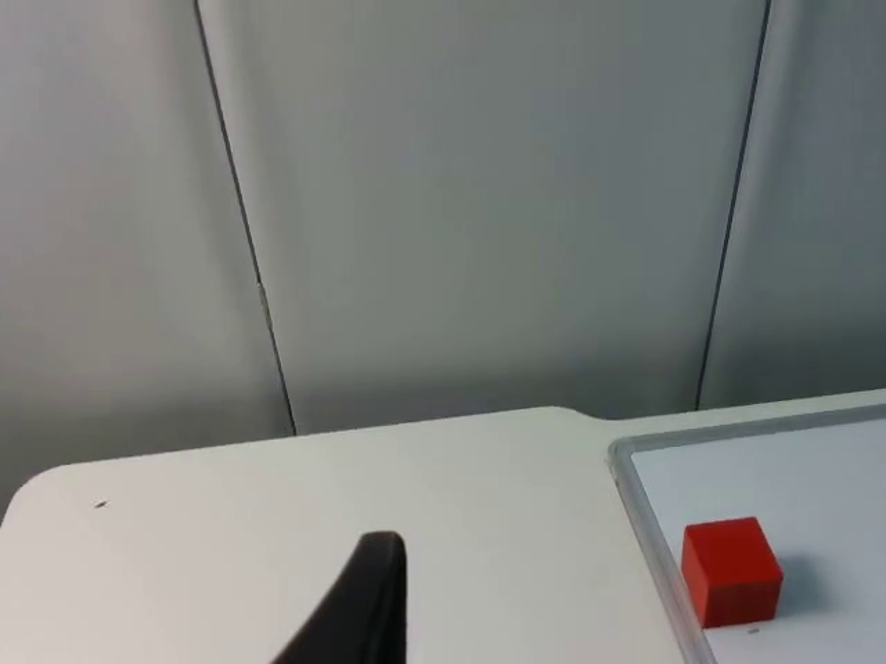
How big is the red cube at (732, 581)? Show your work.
Actual size ≈ 6.8 cm
Opposite edges: (725, 520), (738, 623)
Apparent size = sqrt((738 - 725)^2 + (623 - 520)^2) = 104 px
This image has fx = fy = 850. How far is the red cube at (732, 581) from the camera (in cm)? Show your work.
Depth = focal length * actual size / apparent size = 850 * 6.8 / 104 = 55.6 cm
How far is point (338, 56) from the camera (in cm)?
60.7
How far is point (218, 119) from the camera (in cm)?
63.1
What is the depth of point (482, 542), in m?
0.659
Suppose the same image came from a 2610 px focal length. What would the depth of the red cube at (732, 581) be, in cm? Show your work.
Depth = focal length * actual size / apparent size = 2610 * 6.8 / 104 = 170.7 cm
